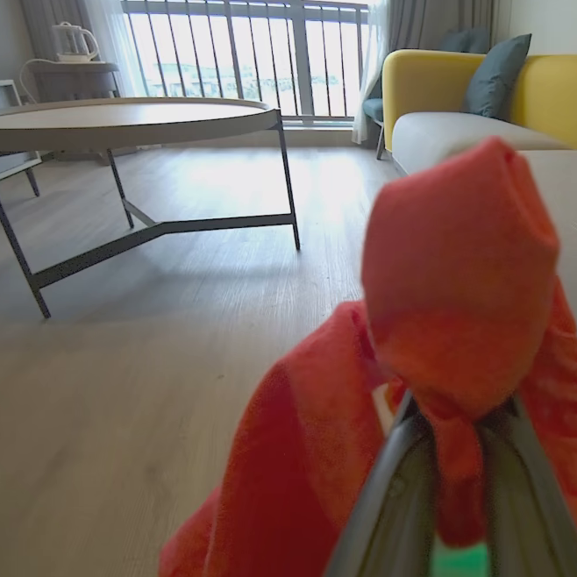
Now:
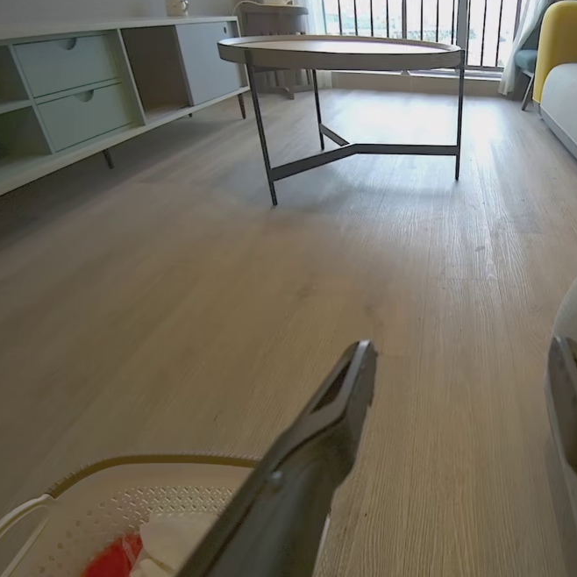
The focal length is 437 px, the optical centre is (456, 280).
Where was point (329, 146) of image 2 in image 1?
[136, 225]
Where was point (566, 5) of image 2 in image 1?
[403, 55]
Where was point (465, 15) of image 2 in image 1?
[304, 66]
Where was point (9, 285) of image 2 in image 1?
out of view
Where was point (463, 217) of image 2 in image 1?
[301, 301]
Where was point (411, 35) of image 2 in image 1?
[246, 88]
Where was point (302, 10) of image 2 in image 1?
[110, 67]
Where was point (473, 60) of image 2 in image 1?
[320, 110]
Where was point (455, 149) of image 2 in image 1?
[290, 217]
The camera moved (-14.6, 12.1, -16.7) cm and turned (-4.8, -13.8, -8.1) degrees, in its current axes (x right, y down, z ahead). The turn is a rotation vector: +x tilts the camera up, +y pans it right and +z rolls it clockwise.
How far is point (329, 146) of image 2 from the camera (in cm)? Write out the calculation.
In image 1: (136, 225)
Lens distortion: small
With the camera's turn undone = (136, 225) rotated by (4.8, 13.8, 8.1) degrees = (283, 164)
Shift in x = 283 - 329 = -46 px
Pixels from centre = 283 - 456 = -173 px
Depth = (focal length * move right - pixels from centre * move ahead) / shift = (437 * (-14.6) - (-173) * (-16.7)) / (-46) = (-6380.2 - 2889.1) / (-46) = -9269.3 / (-46) = 201.5 cm
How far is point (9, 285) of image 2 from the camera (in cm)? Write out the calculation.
In image 1: out of view, so can't triangulate
Estimated depth ≈ 101.2 cm
